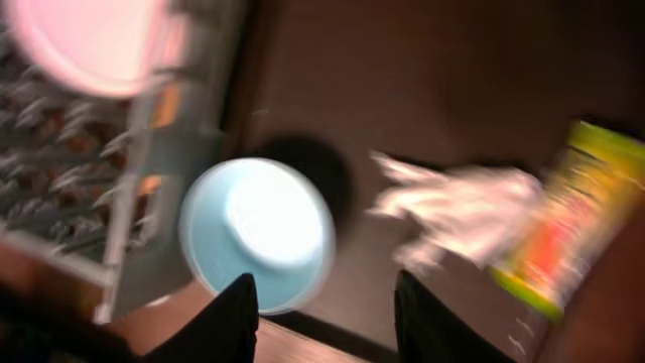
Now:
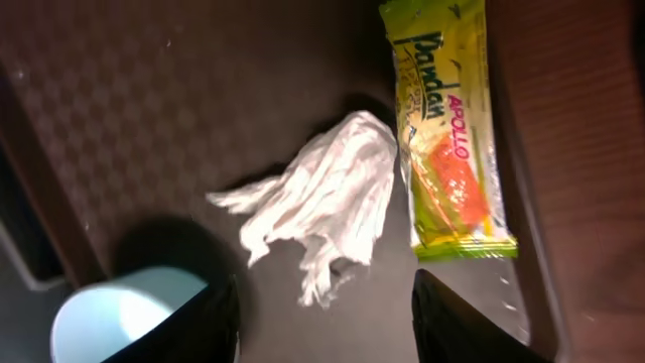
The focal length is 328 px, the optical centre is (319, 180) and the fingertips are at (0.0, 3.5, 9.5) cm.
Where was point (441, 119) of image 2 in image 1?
[562, 207]
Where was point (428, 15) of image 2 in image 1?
[606, 149]
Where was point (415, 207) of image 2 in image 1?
[517, 251]
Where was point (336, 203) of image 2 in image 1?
[467, 215]
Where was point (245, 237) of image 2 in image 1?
[391, 196]
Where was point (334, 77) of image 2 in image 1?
[519, 139]
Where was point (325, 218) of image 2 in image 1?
[454, 220]
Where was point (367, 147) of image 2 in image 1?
[517, 196]
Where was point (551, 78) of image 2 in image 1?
out of view
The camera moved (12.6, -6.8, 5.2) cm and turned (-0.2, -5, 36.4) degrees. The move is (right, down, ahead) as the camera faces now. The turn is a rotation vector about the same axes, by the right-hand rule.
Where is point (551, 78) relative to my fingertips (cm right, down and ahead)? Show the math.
Same point in image 1: out of view, so can't triangulate
Depth by eye ≈ 15.6 cm
Right of the camera ≈ 11.2 cm
Down from the camera ≈ -4.9 cm
From the fingertips = (right, down, depth) - fingertips = (11.2, -4.9, 15.6) - (0.0, 3.5, 9.5) = (11.2, -8.4, 6.1) cm
Would the fingertips close on that exact spot? no
